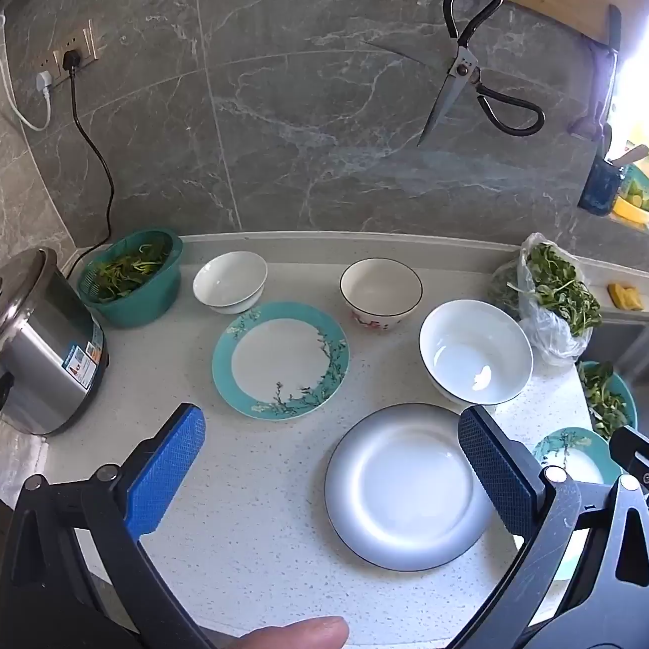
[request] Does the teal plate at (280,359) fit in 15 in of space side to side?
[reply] Yes.
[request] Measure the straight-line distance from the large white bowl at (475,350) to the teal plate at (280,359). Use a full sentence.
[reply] The large white bowl at (475,350) and the teal plate at (280,359) are 10.8 in apart.
